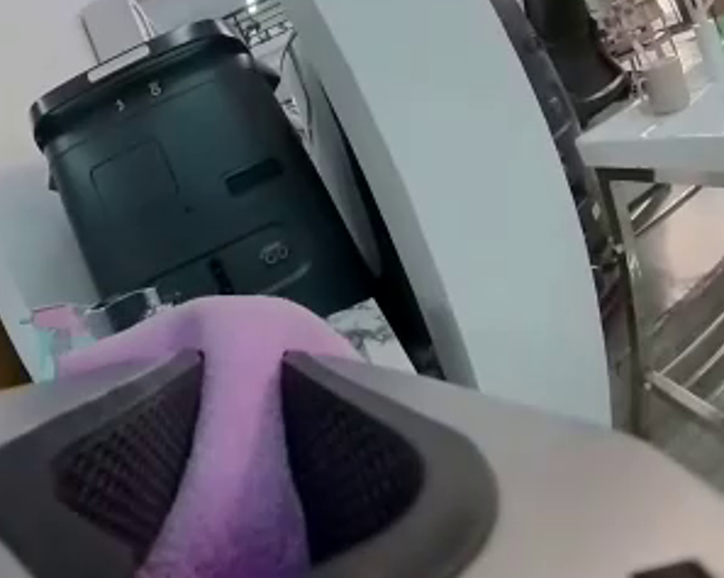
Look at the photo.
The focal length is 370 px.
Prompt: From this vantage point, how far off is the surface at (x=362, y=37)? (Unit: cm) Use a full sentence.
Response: The surface at (x=362, y=37) lies at roughly 36.2 cm from the camera.

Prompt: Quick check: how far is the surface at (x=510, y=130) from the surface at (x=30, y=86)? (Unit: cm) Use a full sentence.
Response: A straight line from the surface at (x=510, y=130) to the surface at (x=30, y=86) would be 125.9 cm long.

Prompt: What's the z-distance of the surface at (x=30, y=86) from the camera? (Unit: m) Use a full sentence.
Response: Measured from the camera, the surface at (x=30, y=86) is 0.690 m away.

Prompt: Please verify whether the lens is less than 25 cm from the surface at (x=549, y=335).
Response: no

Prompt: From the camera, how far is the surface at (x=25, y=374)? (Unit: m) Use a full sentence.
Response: The surface at (x=25, y=374) is at a depth of 0.712 m.

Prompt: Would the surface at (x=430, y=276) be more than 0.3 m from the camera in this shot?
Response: yes

